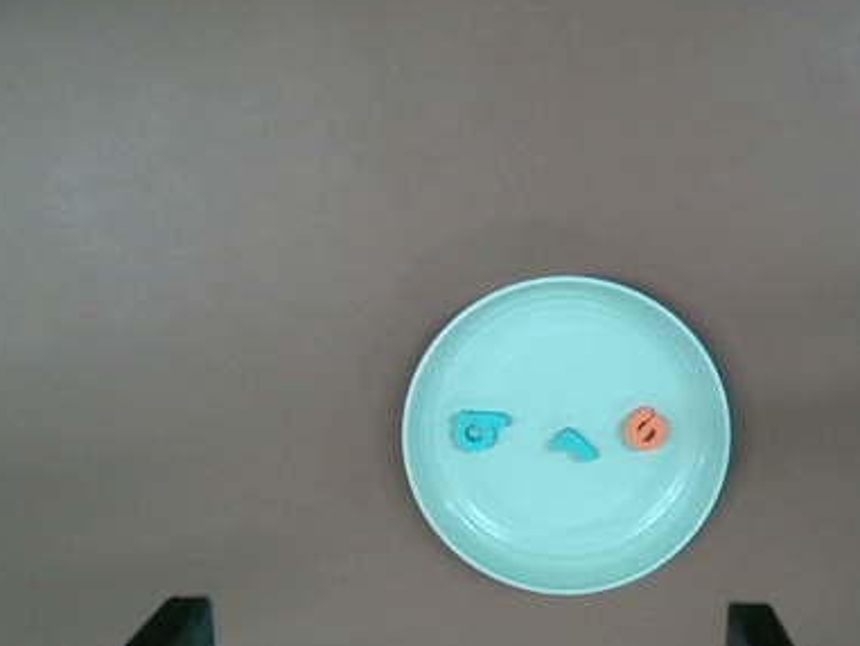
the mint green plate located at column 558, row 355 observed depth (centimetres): 54.8
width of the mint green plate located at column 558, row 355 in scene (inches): 7.9
